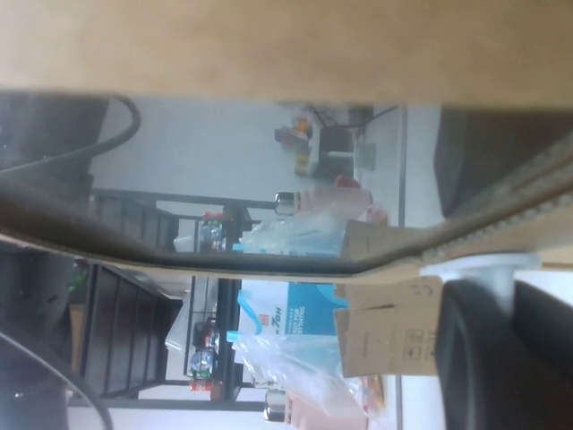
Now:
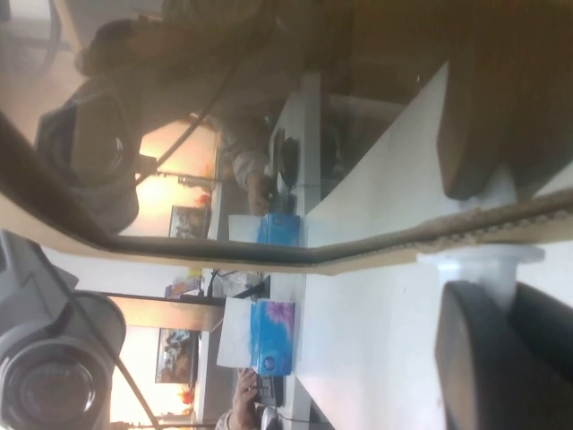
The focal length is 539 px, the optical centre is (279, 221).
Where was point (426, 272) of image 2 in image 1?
out of view
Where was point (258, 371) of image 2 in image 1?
out of view
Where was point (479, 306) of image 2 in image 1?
on the gripper
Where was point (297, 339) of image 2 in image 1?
out of view
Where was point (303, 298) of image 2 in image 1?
out of view
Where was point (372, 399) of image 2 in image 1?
out of view
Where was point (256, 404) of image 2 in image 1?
out of view
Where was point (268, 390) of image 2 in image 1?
out of view
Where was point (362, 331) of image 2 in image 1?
out of view
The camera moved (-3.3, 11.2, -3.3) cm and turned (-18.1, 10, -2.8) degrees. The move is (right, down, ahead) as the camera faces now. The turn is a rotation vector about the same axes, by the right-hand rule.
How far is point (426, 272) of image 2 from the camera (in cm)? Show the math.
Match in image 1: out of view, so can't triangulate
Depth: about 52.4 cm
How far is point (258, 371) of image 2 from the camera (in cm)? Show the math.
Match in image 1: out of view, so can't triangulate
Depth: about 102.9 cm
